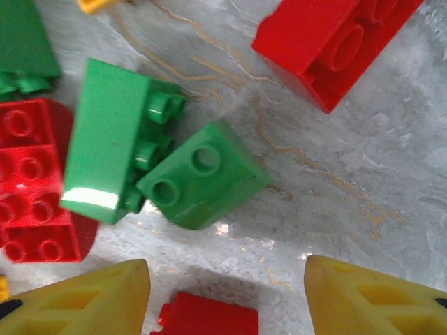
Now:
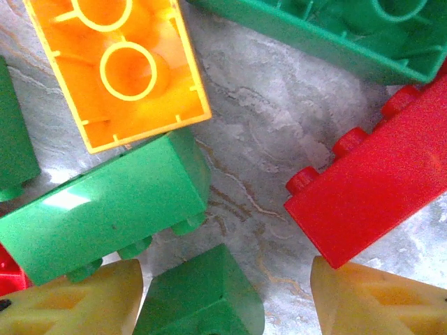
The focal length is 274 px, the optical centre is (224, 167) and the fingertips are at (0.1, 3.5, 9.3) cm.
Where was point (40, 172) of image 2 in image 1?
[63, 74]
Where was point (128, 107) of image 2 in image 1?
out of view
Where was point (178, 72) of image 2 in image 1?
out of view
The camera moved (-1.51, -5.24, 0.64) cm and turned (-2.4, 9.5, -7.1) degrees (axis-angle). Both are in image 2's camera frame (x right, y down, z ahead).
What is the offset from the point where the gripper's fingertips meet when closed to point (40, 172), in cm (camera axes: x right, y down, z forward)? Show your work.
Match in image 1: (63, 74)
Lens distortion: small
Corrected for the turn = (63, 74) rotated by (2.4, -9.5, 7.1) degrees = (7, 24)
Parallax in y = 24 - 172 = -148 px
Pixels from centre = 24 - 167 = -143 px
Depth = (focal length × move down - pixels from centre × move ahead) / parallax = (274 × (-5.24) - (-143) × 0.64) / (-148) = (-1435.76 - (-91.52)) / (-148) = -1344.24 / (-148) = 9.1 cm
Right of the camera = (x - centre x) × depth / focal length = (40 - 224) × 9.1 / 274 = -6.1 cm
Down from the camera = (y - centre y) × depth / focal length = (172 - 167) × 9.1 / 274 = 0.2 cm
From the fingertips = (right, down, depth) - fingertips = (-6.1, 0.2, 9.1) - (0.1, 3.5, 9.3) = (-6.2, -3.3, -0.2) cm
Between the fingers? no
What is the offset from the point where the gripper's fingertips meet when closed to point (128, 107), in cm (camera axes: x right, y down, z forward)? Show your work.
Match in image 1: out of view, so can't triangulate
Estimated depth ≈ 7.4 cm
Right of the camera = (x - centre x) × depth / focal length = (128 - 224) × 7.4 / 274 = -2.6 cm
Down from the camera = (y - centre y) × depth / focal length = (107 - 167) × 7.4 / 274 = -1.6 cm
From the fingertips = (right, down, depth) - fingertips = (-2.6, -1.6, 7.4) - (0.1, 3.5, 9.3) = (-2.7, -5.1, -1.9) cm
Between the fingers? no
